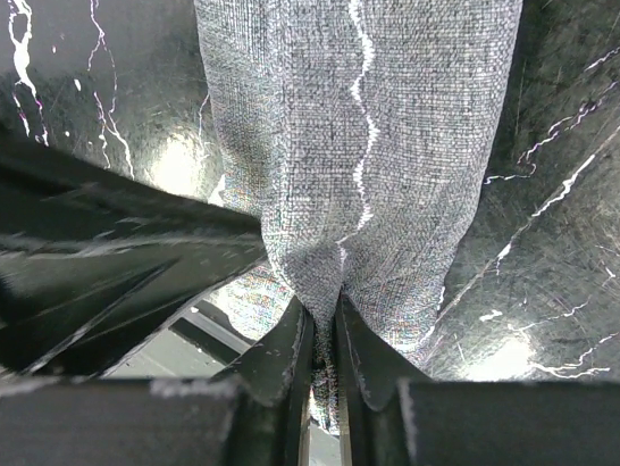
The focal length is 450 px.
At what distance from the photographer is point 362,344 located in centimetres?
9.6

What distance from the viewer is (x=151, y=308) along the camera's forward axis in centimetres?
14.3

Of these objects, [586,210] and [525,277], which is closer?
[586,210]

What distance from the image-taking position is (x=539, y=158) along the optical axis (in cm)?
12.7

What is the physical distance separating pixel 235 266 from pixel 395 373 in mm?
85

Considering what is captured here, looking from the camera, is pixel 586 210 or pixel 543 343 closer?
pixel 586 210

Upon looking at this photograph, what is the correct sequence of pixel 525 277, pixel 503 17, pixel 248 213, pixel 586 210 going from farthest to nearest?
1. pixel 248 213
2. pixel 525 277
3. pixel 586 210
4. pixel 503 17

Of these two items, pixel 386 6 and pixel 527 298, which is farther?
pixel 527 298

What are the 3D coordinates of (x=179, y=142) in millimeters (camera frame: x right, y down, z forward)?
(-53, -37, 186)

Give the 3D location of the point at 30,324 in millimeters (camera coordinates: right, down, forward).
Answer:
(-73, 24, 118)

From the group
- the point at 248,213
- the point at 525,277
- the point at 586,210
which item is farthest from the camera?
the point at 248,213

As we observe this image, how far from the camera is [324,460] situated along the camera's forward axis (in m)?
0.27

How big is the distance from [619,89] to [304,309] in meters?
0.10

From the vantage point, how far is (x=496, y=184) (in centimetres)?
13.7

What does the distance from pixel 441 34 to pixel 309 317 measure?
7.7 centimetres

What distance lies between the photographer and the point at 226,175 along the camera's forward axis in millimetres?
171

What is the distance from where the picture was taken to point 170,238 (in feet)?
0.41

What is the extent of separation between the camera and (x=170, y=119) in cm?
18.1

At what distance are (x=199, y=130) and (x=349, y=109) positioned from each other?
0.09 meters

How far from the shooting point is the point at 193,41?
0.16m

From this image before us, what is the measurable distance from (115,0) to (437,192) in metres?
0.14

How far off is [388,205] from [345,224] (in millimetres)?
12

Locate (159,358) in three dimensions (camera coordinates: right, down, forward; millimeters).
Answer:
(-97, 81, 290)
